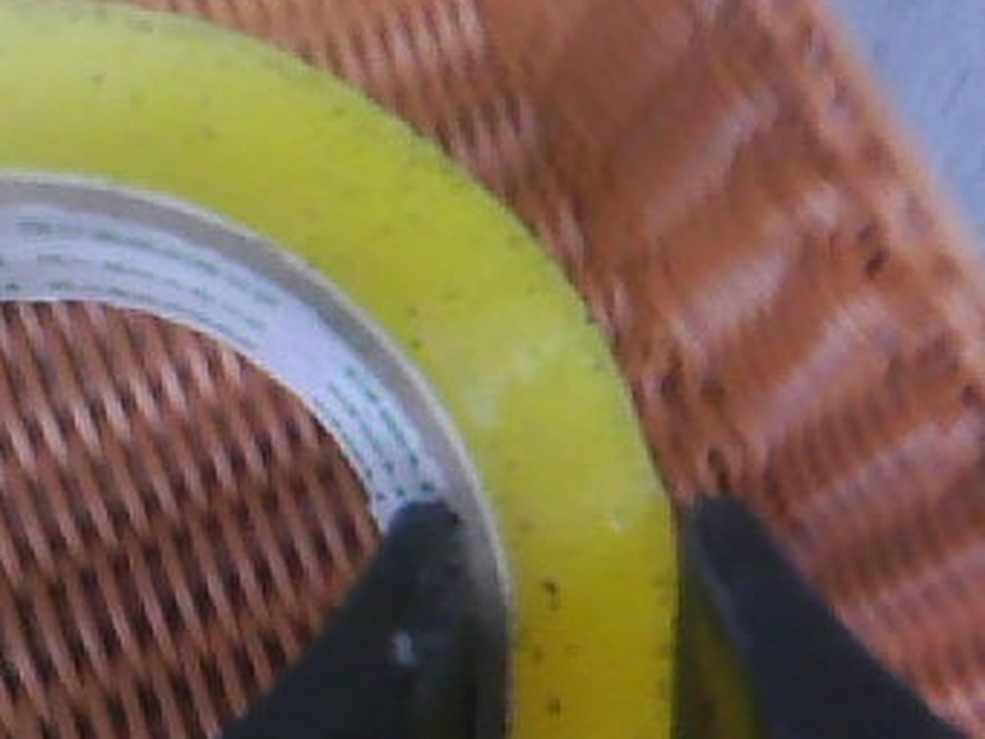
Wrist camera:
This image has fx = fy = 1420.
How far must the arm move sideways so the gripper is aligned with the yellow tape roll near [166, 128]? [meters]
left 0.031 meters
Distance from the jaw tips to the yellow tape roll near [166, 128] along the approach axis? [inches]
0.4 inches
